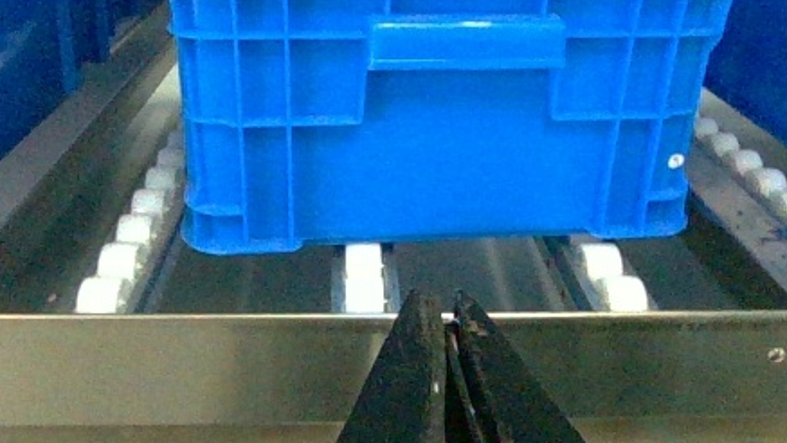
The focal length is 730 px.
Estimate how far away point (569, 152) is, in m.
0.426
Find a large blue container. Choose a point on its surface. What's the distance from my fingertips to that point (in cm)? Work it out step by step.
Where the fingertips would meet: pixel (443, 289), depth ≈ 10.0 cm
Large blue container: pixel (406, 72), depth ≈ 39.2 cm
Ahead = object depth − fingertip depth = 39.2 − 10.0 = 29.2 cm
Right of the fingertips ≈ 0.5 cm
Down from the fingertips ≈ -5.1 cm
Distance = √(ahead² + right² + down²) = √(29.2² + 0.5² + (-5.1)²) = 29.6 cm
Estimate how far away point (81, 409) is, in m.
0.363
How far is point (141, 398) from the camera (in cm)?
36.1
